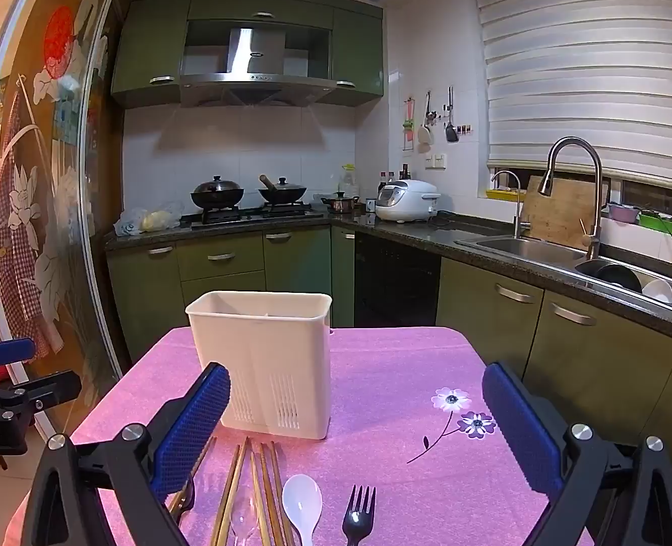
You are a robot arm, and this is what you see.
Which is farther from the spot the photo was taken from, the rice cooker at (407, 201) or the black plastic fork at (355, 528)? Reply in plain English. Between the rice cooker at (407, 201) and the black plastic fork at (355, 528), the greater distance from the camera belongs to the rice cooker.
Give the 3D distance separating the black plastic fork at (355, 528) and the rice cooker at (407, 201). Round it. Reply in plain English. The Euclidean distance from the black plastic fork at (355, 528) to the rice cooker at (407, 201) measures 141 cm.
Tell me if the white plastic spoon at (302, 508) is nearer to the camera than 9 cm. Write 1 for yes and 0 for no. 0
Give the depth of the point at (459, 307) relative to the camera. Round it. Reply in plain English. The distance between the lens and the point at (459, 307) is 97 cm.
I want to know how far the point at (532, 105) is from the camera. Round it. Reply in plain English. Relative to the camera, the point at (532, 105) sits at a depth of 112 cm.
